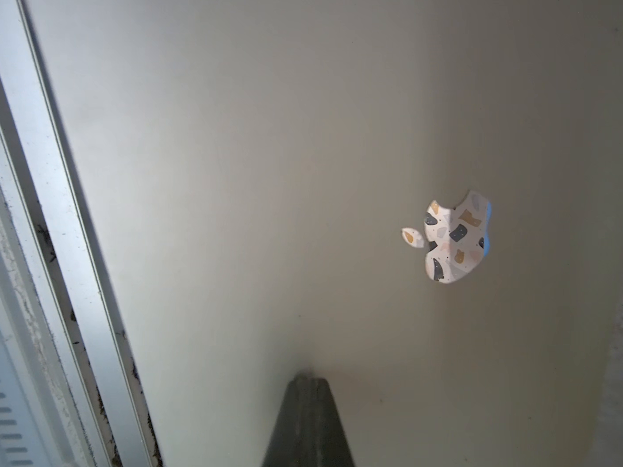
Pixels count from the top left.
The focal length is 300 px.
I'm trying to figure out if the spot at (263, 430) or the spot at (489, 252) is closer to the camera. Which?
the spot at (489, 252)
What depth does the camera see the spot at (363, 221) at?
14.2 centimeters
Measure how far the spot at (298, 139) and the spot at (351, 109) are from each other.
2.5 centimeters
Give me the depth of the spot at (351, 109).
12.6 centimeters
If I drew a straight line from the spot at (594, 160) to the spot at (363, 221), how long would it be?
11.4 centimeters
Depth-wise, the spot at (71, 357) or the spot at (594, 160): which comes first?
the spot at (594, 160)
